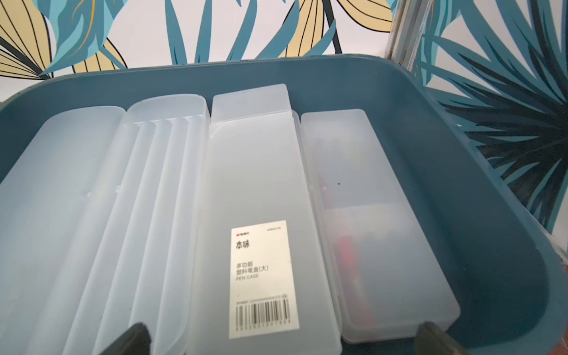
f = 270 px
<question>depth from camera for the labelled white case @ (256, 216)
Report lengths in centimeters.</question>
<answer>16.5 cm</answer>
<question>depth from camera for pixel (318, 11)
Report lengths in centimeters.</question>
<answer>40.7 cm</answer>
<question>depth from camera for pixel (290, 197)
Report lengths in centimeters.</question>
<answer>17.2 cm</answer>
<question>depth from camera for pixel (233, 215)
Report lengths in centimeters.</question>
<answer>16.7 cm</answer>
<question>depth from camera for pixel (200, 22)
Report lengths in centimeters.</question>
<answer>38.4 cm</answer>
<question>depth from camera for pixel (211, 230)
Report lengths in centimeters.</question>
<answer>16.3 cm</answer>
